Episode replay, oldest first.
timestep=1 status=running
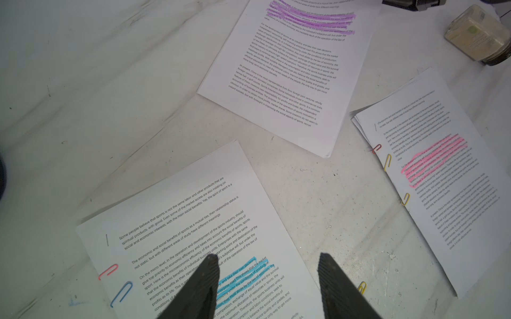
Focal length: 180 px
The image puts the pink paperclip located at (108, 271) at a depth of 8.2 inches.
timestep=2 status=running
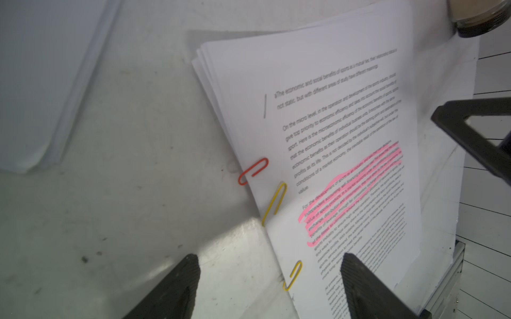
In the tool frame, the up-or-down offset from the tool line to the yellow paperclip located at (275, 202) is 0.4 inches up.
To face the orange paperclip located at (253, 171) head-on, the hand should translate 0.3 inches left and 1.4 inches up.
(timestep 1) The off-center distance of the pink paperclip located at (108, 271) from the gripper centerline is 7.2 inches left.
